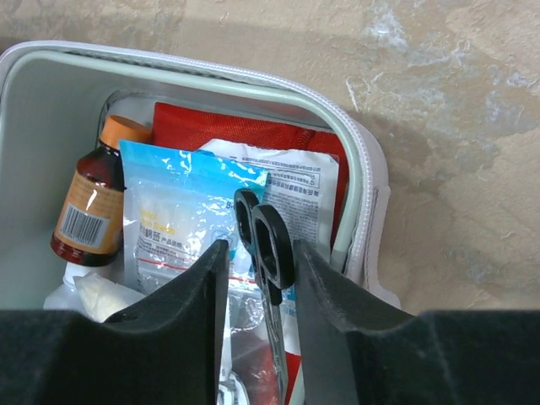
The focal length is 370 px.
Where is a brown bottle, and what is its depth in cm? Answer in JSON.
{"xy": [85, 242], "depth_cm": 23.8}
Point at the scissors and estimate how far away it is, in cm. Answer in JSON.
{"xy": [264, 235], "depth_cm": 15.9}
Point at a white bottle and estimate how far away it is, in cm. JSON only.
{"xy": [62, 299], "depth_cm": 25.3}
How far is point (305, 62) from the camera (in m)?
0.217
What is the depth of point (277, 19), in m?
0.222
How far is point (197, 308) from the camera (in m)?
0.082
